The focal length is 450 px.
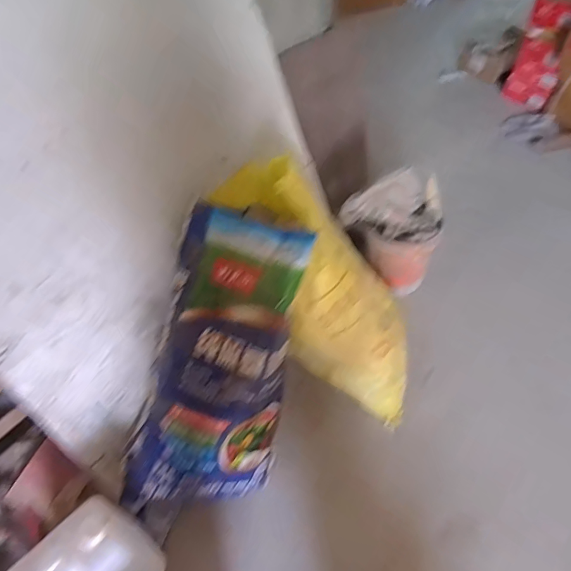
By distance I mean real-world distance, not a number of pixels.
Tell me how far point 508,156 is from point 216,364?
215.6 cm

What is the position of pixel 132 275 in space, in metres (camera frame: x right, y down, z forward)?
(-0.452, -0.031, 1.344)

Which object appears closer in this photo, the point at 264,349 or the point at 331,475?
the point at 264,349

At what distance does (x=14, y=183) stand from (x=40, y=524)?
43.13 inches

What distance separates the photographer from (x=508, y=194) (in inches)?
99.29

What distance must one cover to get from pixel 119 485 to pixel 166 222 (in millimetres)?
823

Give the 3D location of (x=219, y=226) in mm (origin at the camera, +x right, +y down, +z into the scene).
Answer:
(-171, -152, 1177)

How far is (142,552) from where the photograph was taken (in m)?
1.294

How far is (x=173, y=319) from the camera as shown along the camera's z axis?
1.216 meters

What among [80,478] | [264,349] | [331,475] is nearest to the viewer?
[264,349]

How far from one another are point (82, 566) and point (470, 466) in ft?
4.141

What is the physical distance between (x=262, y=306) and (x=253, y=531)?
88.4 cm

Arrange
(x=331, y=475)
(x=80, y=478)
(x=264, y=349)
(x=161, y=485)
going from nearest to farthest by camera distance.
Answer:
(x=264, y=349) < (x=161, y=485) < (x=80, y=478) < (x=331, y=475)

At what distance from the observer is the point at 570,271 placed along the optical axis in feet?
7.653

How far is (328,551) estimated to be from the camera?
59.59 inches

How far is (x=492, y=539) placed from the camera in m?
1.463

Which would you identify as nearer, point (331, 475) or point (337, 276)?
point (337, 276)

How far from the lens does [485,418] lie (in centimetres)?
172.6

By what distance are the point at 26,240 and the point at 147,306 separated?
0.370 metres

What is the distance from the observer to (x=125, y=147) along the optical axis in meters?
1.318

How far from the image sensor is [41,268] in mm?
1176

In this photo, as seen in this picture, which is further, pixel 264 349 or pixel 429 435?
pixel 429 435

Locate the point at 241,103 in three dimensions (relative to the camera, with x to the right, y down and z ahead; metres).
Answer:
(-0.145, -0.601, 1.501)
